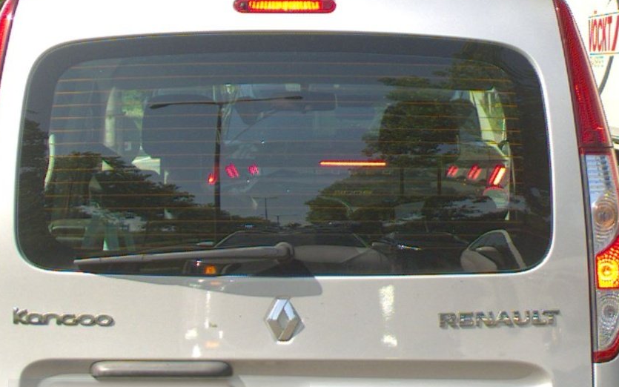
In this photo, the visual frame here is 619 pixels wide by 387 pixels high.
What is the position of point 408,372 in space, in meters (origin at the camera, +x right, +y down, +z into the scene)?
(0.22, 0.40, 5.71)

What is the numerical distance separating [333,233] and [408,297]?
0.22m

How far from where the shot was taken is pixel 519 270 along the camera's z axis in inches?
226

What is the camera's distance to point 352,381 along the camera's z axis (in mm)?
5720

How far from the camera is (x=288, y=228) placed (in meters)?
6.26

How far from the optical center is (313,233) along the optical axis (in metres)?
5.80

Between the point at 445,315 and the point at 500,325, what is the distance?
5.0 inches

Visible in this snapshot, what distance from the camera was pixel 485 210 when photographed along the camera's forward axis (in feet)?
20.7

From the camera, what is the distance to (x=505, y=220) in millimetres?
6337

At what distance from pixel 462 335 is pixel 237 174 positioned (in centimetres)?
214

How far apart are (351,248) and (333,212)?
0.09 metres

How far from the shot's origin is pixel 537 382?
227 inches

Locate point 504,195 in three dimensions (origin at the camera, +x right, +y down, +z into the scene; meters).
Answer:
(0.45, 0.00, 5.84)

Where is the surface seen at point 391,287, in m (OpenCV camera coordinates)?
(0.19, 0.21, 5.77)

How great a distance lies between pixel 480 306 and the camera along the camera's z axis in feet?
18.7

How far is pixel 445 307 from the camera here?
5725 millimetres
